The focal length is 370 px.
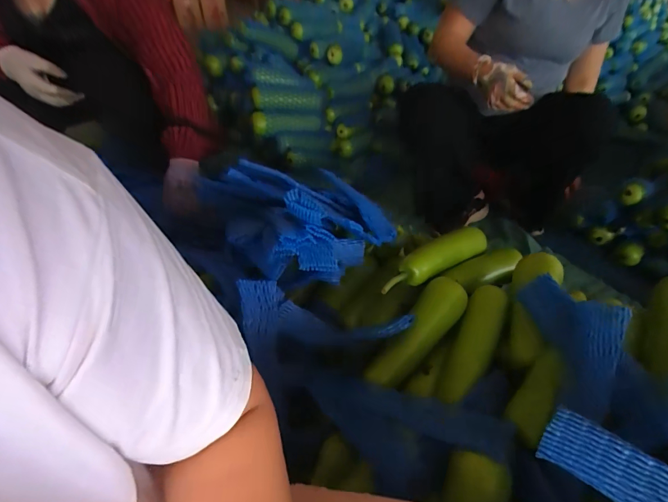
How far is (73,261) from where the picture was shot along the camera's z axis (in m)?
0.148

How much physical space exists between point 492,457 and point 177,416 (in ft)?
1.133

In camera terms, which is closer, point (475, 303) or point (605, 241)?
point (475, 303)

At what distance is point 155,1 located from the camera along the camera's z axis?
83.1 centimetres

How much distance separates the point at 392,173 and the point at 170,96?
880mm

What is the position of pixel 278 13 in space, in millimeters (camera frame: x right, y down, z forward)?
(-181, -797, 1327)

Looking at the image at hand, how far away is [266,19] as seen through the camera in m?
1.409

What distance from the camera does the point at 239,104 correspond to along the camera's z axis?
128.4 cm

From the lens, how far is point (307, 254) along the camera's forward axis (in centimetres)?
55.5

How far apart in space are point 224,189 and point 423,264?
0.409 meters

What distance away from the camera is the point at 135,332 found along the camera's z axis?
0.573 feet

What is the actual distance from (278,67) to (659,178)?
124.3cm

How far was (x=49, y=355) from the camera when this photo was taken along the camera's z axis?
5.76 inches

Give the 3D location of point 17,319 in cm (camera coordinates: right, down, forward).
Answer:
(-10.6, 2.4, 13.3)

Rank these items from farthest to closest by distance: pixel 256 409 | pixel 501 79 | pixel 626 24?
pixel 626 24
pixel 501 79
pixel 256 409

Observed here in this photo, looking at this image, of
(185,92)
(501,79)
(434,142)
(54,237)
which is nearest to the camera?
(54,237)

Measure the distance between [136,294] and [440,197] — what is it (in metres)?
1.585

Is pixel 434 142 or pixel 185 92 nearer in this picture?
pixel 185 92

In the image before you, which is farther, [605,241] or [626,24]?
[626,24]

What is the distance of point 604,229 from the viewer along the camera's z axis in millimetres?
967

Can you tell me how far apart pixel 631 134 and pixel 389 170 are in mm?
1000

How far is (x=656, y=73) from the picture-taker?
154.3cm

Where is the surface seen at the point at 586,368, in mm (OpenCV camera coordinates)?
(299, 139, 405)
